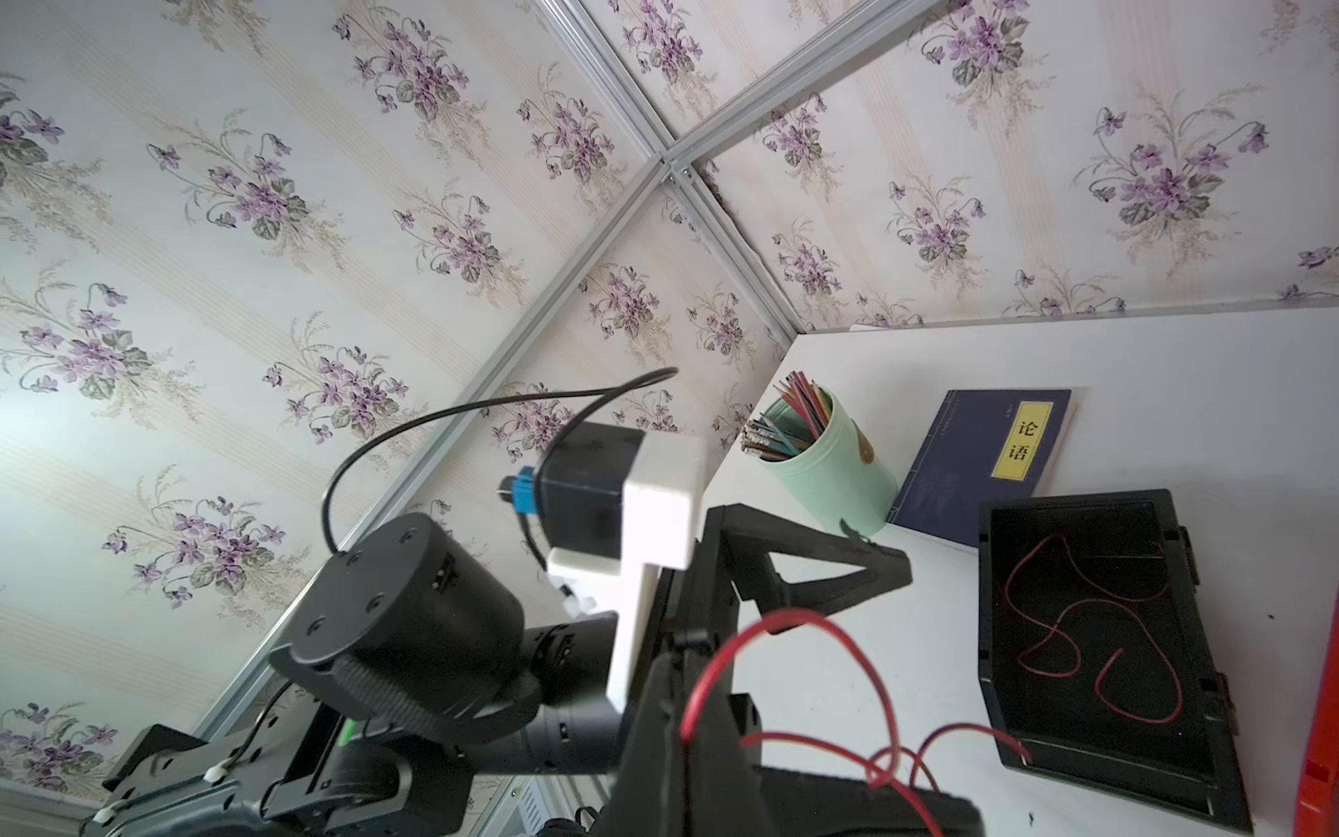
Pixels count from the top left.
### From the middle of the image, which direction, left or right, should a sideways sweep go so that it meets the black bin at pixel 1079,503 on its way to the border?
right

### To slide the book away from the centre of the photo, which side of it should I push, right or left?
left

